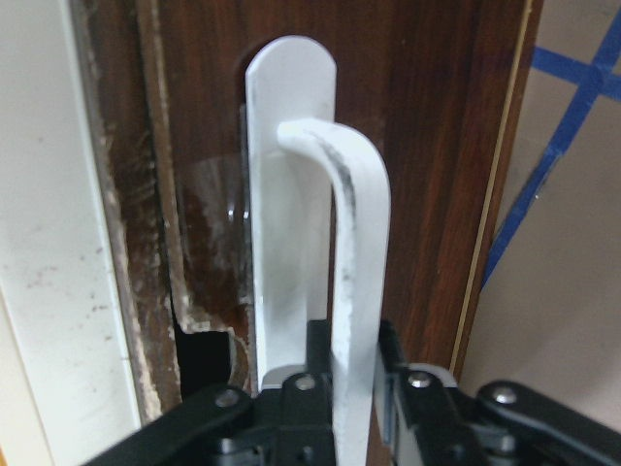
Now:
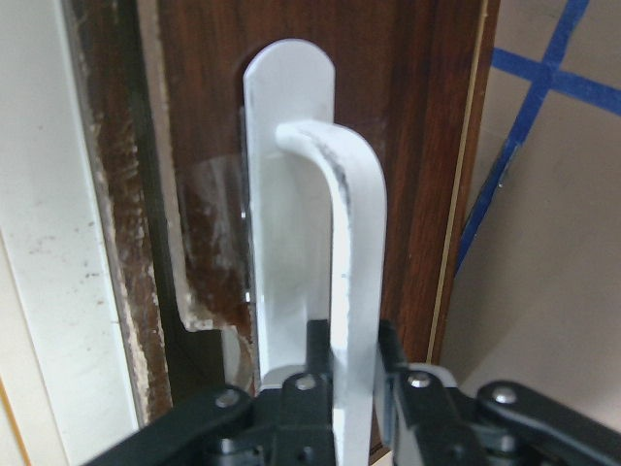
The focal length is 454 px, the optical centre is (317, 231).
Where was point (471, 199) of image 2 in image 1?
[502, 210]
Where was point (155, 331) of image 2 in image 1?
[171, 368]
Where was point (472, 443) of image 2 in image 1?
on the gripper
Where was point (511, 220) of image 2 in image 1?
[548, 234]
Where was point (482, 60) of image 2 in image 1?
[523, 60]
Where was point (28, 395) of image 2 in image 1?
[25, 445]
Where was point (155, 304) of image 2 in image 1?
[171, 339]
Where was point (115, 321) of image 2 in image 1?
[125, 358]
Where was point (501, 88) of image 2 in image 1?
[542, 92]
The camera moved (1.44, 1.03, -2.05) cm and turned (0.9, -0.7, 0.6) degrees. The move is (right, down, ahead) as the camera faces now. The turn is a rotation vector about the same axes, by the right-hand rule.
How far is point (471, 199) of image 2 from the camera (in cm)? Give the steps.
Same point in image 1: (502, 210)
Lens distortion: small
Corrected for the turn = (502, 210) rotated by (-0.9, 0.7, -0.6) degrees = (508, 215)
Parallax in x = 508 − 471 = 37 px
Pixels from centre = 508 − 317 = 191 px
Depth = (focal length × move right − pixels from centre × move ahead) / parallax = (454 × 1.44 − 191 × (-2.05)) / 37 = (653.76 − (-391.55)) / 37 = 1045.31 / 37 = 28.3 cm
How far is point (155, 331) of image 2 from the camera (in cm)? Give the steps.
Same point in image 1: (171, 368)
Lens distortion: small
Corrected for the turn = (171, 368) rotated by (-0.9, 0.7, -0.6) degrees = (178, 377)
Parallax in y = 377 − 331 = 46 px
Pixels from centre = 377 − 231 = 146 px
Depth = (focal length × move down − pixels from centre × move ahead) / parallax = (454 × 1.03 − 146 × (-2.05)) / 46 = (467.62 − (-299.3)) / 46 = 766.92 / 46 = 16.7 cm
